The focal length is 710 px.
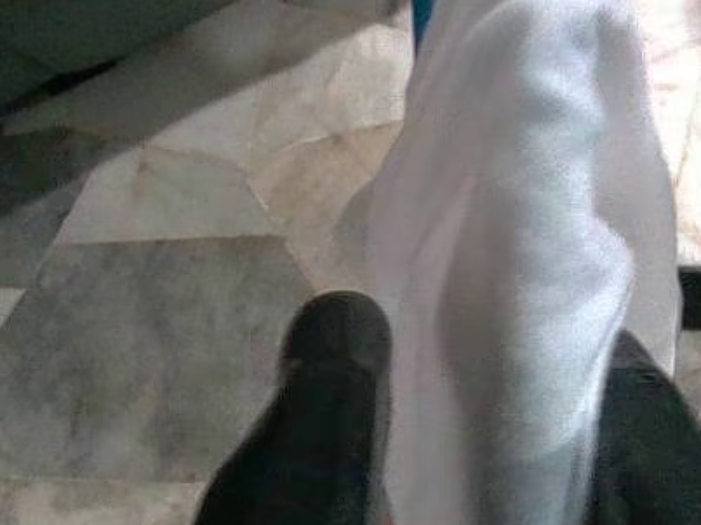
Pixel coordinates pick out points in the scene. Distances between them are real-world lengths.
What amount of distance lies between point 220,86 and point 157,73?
9.6 cm

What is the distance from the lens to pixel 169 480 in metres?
0.814

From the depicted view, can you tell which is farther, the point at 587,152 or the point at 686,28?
the point at 686,28

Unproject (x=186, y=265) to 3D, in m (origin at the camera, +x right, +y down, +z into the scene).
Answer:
(-0.202, 0.005, 0.882)

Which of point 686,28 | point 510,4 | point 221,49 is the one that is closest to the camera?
point 510,4

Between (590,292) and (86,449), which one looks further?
(86,449)

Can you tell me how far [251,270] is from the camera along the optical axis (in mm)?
856

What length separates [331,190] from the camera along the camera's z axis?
0.857 m

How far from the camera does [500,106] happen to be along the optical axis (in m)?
0.079

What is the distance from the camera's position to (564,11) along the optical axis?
0.085m

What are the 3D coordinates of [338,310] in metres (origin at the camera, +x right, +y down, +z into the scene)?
(-0.002, 0.006, 0.081)

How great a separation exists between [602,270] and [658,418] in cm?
1.5

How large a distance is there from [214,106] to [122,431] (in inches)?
16.71

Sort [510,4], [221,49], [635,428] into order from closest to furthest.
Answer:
[635,428] → [510,4] → [221,49]

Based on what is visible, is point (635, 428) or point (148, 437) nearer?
point (635, 428)

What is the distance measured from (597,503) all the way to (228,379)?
0.793 m

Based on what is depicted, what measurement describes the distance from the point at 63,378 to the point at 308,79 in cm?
48.4

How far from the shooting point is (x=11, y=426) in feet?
2.924

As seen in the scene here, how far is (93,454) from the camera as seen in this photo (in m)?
0.850

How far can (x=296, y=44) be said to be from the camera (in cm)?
92.8

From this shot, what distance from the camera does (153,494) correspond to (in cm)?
81.5

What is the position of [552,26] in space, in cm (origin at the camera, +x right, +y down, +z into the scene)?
(2.4, -2.8, 8.3)
